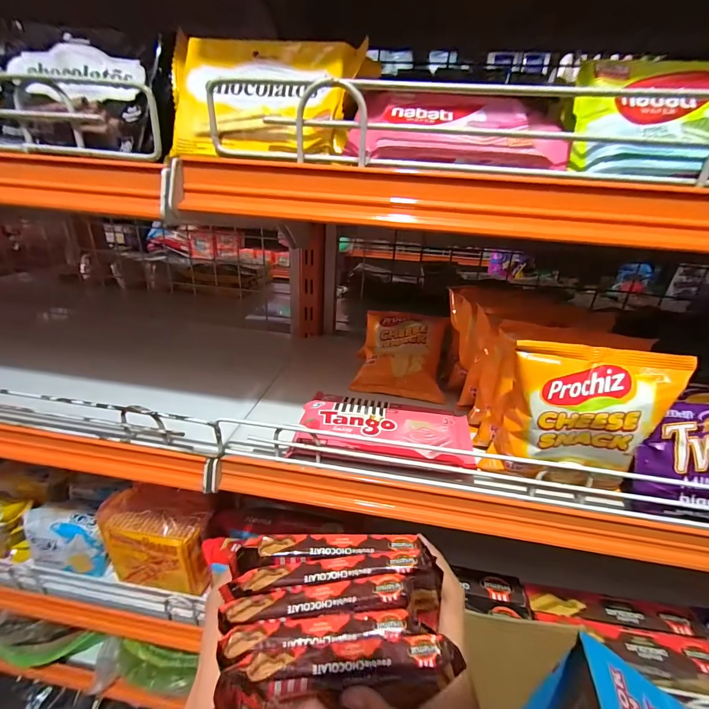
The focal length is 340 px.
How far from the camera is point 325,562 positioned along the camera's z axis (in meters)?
0.230

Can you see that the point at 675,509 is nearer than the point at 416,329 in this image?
Yes

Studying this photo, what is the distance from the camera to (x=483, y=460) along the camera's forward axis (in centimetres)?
32.4

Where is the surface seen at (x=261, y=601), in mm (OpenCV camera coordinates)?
(-61, 161, 223)

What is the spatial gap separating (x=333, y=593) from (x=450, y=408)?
10.49 inches

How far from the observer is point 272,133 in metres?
0.232

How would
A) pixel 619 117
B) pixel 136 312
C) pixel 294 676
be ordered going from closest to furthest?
pixel 294 676 < pixel 619 117 < pixel 136 312

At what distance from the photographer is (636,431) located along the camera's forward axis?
251 millimetres

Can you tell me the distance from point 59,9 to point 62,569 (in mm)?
1403

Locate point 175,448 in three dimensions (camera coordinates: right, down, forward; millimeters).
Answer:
(-176, 93, 337)

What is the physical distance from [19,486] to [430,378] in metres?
0.679

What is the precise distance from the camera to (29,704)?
658 mm

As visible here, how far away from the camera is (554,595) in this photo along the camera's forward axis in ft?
1.457

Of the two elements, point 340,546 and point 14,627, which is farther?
point 14,627

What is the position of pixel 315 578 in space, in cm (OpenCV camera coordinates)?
(-2.5, 14.6, 22.3)

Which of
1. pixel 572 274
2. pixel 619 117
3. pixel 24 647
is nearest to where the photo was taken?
pixel 619 117

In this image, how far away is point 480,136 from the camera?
0.224 metres

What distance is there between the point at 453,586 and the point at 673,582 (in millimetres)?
722

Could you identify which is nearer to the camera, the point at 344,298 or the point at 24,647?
the point at 24,647

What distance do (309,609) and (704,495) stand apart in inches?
12.65

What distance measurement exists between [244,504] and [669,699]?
1.729 feet

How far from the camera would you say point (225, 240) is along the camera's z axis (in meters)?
1.960

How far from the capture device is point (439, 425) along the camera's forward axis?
1.158 ft
